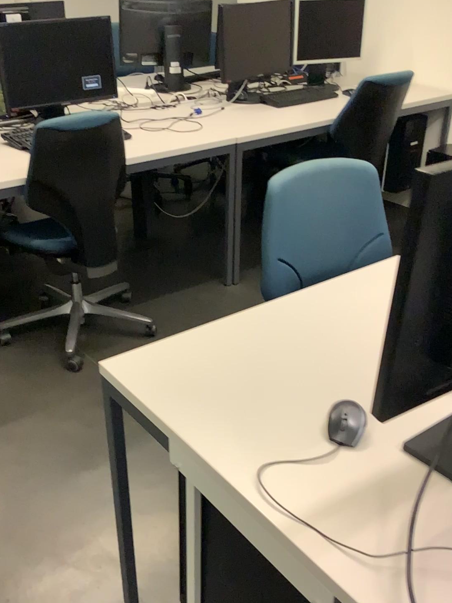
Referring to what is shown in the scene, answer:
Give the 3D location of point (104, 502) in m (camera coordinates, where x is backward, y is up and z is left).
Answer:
(-1.99, -0.61, 0.37)

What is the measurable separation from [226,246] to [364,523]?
2317mm

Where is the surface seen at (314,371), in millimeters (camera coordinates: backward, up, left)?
(-1319, -139, -175)

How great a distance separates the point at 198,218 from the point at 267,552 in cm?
329

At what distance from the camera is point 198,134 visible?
309 centimetres

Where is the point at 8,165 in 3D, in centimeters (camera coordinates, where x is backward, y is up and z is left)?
(-266, 54, 87)

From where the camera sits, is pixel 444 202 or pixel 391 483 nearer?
pixel 444 202

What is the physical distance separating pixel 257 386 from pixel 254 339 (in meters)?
0.18

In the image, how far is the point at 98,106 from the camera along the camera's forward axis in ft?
10.6

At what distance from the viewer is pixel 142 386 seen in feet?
4.16

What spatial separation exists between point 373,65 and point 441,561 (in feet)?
12.7

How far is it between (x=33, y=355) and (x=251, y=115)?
64.4 inches

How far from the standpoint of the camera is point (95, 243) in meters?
2.58

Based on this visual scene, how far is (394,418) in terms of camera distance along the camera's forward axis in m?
1.19

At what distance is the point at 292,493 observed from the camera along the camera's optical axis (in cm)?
101

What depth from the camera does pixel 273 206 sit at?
173cm

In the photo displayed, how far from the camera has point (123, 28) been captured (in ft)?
12.7

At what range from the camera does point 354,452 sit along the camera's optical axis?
1.10 meters

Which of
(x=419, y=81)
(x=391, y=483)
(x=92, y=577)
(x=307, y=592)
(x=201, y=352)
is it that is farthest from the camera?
(x=419, y=81)

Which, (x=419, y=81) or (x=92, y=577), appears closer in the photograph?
(x=92, y=577)

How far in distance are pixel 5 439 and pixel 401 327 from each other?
69.3 inches

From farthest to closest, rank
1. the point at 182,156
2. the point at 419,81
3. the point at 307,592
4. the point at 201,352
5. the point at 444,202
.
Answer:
the point at 419,81
the point at 182,156
the point at 201,352
the point at 307,592
the point at 444,202
